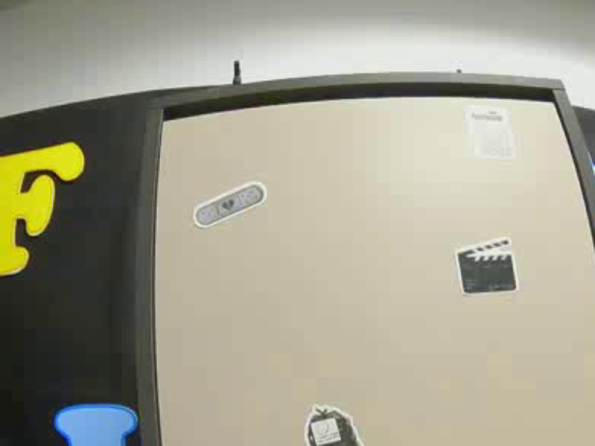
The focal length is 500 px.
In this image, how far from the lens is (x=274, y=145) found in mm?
401

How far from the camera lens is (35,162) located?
35.29 inches

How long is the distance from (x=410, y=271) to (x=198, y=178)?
0.185 m

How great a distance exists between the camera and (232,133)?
412mm

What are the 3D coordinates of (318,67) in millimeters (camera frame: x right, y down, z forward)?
(41, -413, 1096)

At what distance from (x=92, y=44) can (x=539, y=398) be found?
4.320ft

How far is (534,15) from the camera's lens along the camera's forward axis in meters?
1.236

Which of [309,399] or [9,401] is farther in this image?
[9,401]

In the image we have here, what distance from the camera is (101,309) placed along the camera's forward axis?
0.770 meters

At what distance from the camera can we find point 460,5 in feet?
4.062

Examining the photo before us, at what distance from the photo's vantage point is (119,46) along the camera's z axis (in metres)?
1.151

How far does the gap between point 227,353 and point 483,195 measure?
0.761ft

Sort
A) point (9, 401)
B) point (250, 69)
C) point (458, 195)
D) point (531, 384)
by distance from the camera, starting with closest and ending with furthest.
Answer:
point (531, 384) → point (458, 195) → point (9, 401) → point (250, 69)

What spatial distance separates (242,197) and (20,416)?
634 millimetres

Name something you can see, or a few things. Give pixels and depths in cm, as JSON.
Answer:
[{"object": "plain white wall", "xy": [332, 20], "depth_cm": 118.7}, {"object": "shoe cabinet door", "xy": [385, 433], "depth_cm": 30.0}]

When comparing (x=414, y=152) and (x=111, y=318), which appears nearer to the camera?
(x=414, y=152)

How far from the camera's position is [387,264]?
349 mm

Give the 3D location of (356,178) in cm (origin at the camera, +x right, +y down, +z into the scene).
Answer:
(4.4, -4.0, 37.9)
